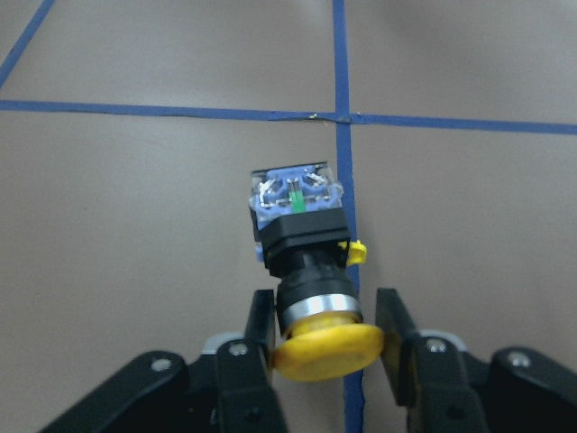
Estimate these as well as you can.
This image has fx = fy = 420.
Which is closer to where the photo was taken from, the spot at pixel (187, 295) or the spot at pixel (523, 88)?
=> The spot at pixel (187, 295)
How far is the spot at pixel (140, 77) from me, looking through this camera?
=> 30.0 cm
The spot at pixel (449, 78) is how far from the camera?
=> 30.9 cm
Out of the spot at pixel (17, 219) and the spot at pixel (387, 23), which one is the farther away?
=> The spot at pixel (387, 23)
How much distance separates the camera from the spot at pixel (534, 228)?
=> 24.0 cm
